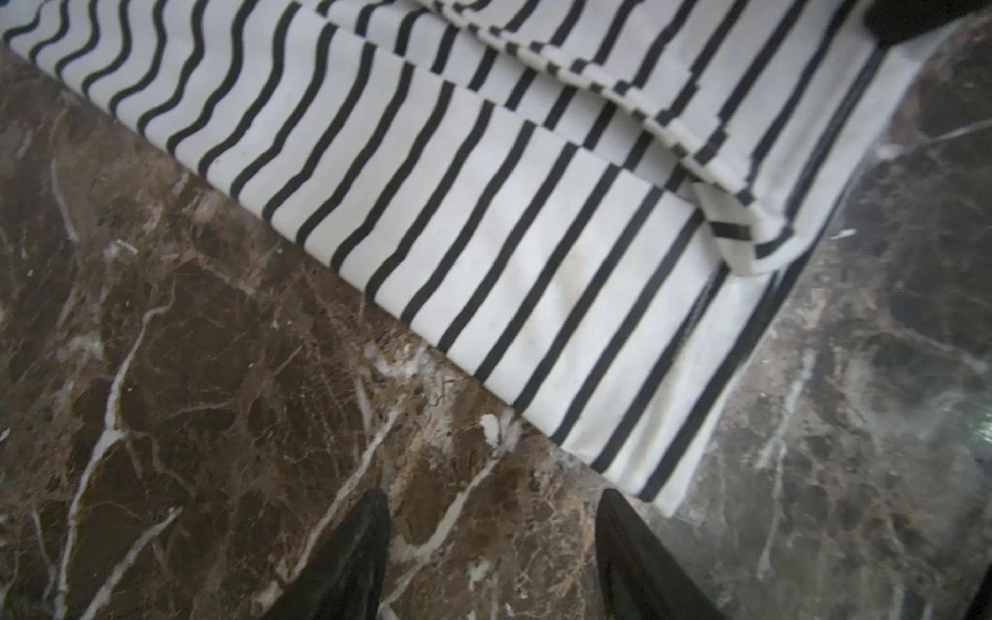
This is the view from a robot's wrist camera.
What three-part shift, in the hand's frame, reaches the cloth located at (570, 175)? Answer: Travel 3.2 cm right, 7.0 cm up and 8.7 cm forward.
